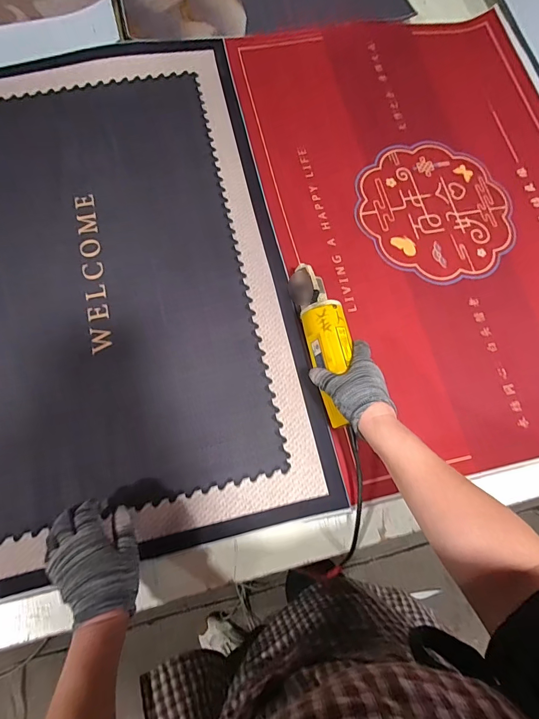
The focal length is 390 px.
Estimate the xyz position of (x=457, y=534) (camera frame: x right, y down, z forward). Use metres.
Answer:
(0.172, 0.160, 0.357)

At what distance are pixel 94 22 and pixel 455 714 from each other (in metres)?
1.066

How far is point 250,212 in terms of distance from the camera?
25.88 inches

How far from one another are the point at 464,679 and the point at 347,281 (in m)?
0.501

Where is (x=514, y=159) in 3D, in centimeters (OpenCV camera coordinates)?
(45.6, -37.1, 72.6)

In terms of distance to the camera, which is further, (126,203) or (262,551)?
(126,203)

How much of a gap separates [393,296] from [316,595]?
0.547 meters

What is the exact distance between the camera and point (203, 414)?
0.562 meters

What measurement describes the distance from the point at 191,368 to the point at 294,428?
175mm

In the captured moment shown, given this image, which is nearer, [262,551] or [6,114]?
[262,551]

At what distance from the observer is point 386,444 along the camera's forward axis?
0.429 m

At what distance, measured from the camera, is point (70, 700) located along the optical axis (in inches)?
13.01

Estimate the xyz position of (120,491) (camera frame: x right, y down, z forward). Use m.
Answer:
(-0.197, 0.175, 0.517)

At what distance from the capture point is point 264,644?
0.657m

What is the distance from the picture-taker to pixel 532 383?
1.982ft

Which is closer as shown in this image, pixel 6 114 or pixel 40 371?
pixel 40 371

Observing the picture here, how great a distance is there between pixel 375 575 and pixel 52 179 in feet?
4.400

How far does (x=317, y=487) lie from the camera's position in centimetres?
53.1

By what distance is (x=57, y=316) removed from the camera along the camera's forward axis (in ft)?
1.953

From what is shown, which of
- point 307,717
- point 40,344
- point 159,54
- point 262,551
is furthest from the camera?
point 159,54

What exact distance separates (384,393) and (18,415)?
507 mm

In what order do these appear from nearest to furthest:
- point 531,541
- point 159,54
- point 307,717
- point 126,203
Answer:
point 307,717 < point 531,541 < point 126,203 < point 159,54

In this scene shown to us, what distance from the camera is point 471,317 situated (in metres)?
0.631
